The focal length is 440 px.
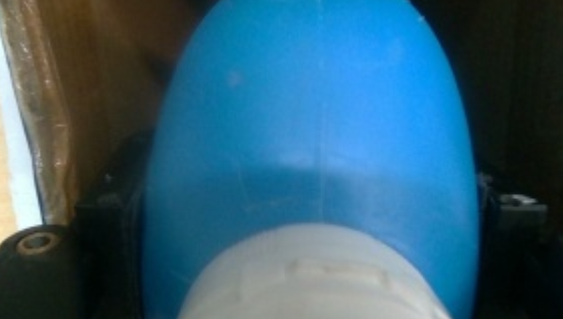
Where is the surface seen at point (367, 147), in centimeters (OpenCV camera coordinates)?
(1.3, -0.2, 6.6)

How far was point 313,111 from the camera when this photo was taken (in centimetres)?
6.5

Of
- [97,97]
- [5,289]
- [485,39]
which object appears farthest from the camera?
[485,39]

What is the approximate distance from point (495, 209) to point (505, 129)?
24 millimetres

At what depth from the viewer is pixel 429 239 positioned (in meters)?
0.07

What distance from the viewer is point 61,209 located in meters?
0.06

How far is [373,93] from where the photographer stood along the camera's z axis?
2.62 inches

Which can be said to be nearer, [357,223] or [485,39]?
[357,223]

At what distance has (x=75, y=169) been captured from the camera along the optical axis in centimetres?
6.6

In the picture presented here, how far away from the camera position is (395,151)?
6.7 cm

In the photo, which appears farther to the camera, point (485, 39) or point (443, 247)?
point (485, 39)

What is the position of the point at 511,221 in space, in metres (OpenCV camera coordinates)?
(0.035, 0.009, 0.071)

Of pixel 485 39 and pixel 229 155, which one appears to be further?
pixel 485 39

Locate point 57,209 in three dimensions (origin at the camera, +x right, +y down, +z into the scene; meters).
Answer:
(-0.034, 0.008, 0.064)

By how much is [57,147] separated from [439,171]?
0.06 metres

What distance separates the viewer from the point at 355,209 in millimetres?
65

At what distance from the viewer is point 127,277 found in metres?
0.07

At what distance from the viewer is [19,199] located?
26.8cm

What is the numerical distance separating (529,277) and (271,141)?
45mm

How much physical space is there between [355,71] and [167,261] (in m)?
0.04

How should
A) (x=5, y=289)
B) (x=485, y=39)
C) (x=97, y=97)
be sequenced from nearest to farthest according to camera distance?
(x=5, y=289), (x=97, y=97), (x=485, y=39)
